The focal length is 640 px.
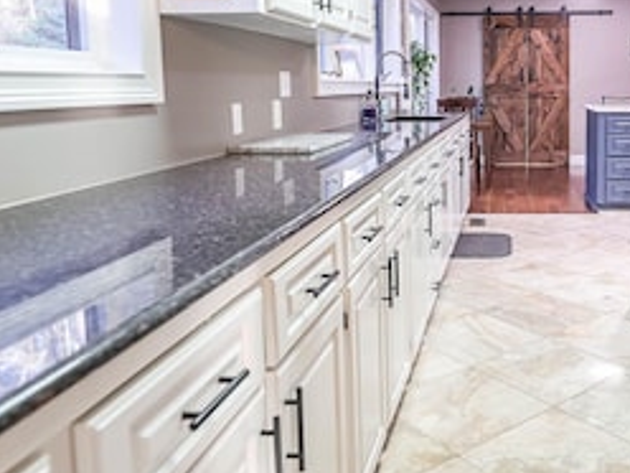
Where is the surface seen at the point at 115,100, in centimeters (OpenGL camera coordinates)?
(-47, 35, -175)

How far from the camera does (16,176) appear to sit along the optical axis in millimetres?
1514

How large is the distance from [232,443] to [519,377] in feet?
5.71

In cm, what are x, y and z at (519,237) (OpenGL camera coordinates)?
(154, -2, -462)

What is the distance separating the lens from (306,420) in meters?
1.33

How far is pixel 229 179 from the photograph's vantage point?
5.85ft

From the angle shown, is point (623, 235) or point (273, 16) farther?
point (623, 235)

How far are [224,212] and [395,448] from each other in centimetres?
116

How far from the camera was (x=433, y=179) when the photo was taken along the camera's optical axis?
3.08m

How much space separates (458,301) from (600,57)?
235 inches

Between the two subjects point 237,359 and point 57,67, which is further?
point 57,67

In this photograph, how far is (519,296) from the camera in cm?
339

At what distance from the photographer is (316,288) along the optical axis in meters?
1.34

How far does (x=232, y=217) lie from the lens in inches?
50.3

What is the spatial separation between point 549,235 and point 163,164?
3.43 metres

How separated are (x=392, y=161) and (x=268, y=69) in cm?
84

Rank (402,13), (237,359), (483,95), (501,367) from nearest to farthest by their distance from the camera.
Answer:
(237,359)
(501,367)
(402,13)
(483,95)

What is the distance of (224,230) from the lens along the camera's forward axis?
3.84 feet

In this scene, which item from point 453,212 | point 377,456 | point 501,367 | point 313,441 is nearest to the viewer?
point 313,441

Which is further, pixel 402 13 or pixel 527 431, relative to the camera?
pixel 402 13

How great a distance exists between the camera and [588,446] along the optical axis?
79.0 inches

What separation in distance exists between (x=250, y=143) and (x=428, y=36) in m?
5.47

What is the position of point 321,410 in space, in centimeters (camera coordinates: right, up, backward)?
(3, -35, -142)
